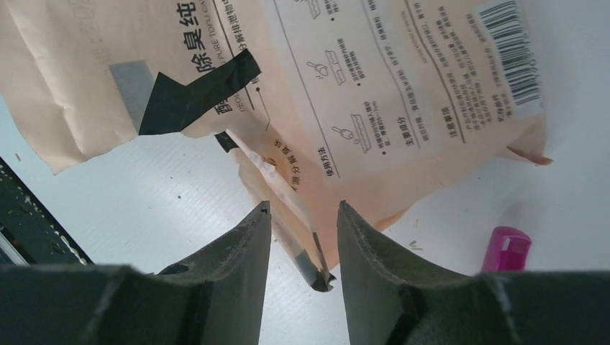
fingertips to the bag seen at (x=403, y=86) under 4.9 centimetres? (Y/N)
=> N
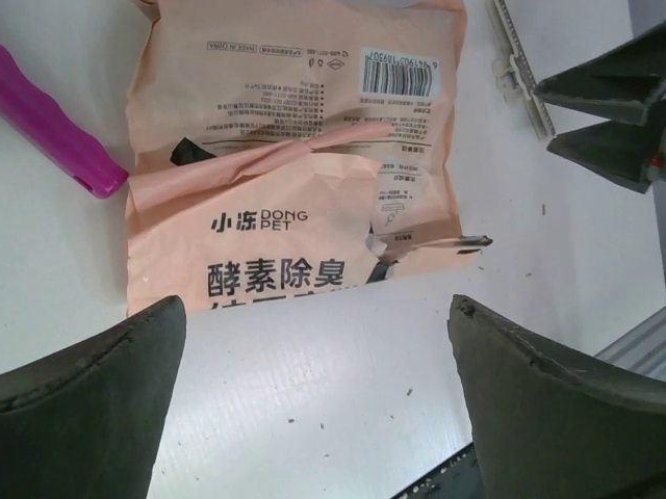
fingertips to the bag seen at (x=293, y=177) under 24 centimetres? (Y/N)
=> Y
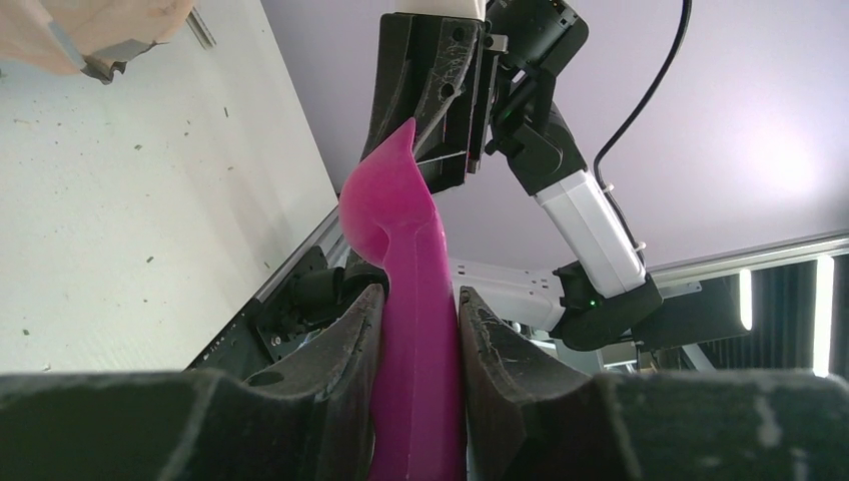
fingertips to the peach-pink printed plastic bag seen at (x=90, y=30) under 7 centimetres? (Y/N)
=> N
